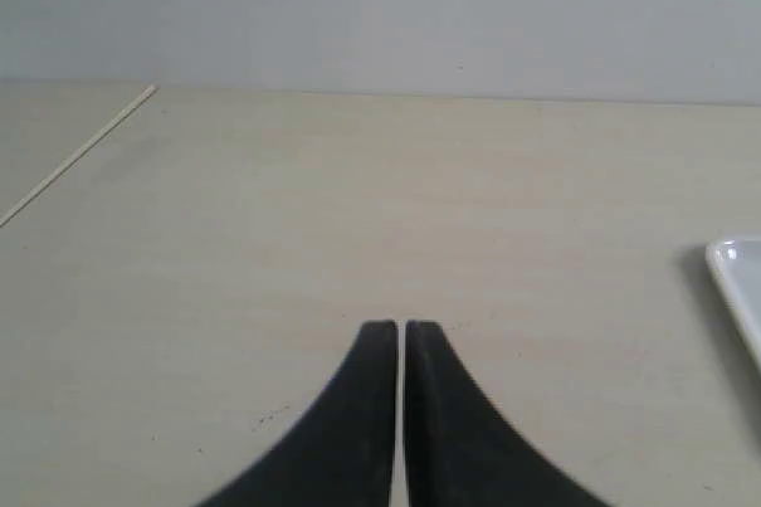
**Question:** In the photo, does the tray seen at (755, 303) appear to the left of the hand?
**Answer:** No.

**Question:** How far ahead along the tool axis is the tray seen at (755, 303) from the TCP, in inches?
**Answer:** Around 9.5 in to go.

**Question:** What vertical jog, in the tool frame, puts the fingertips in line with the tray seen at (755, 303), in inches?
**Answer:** Move the gripper 4.9 in down.

